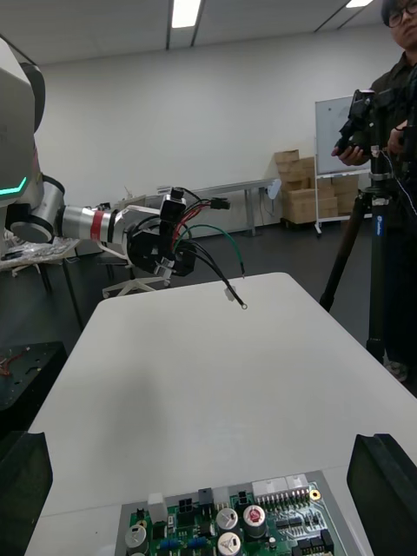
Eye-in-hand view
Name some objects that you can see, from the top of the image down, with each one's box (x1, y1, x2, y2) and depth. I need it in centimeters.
black camera tripod: [320, 91, 394, 363]; 98.7 cm
whiteboard: [315, 96, 370, 175]; 430.6 cm
cardboard box: [275, 149, 300, 164]; 484.8 cm
cardboard box: [300, 156, 315, 171]; 487.1 cm
cardboard box: [277, 161, 305, 174]; 490.0 cm
cardboard box: [279, 169, 307, 182]; 490.6 cm
cardboard box: [331, 175, 359, 196]; 483.6 cm
cardboard box: [281, 178, 310, 191]; 496.8 cm
grey table: [146, 178, 277, 236]; 495.5 cm
cardboard box: [336, 193, 356, 215]; 489.7 cm
grey table: [0, 239, 83, 331]; 255.2 cm
white office chair: [98, 243, 164, 299]; 336.2 cm
grey table: [27, 274, 417, 556]; 70.6 cm
black box: [0, 342, 67, 440]; 196.4 cm
green circuit board: [126, 483, 347, 556]; 27.5 cm

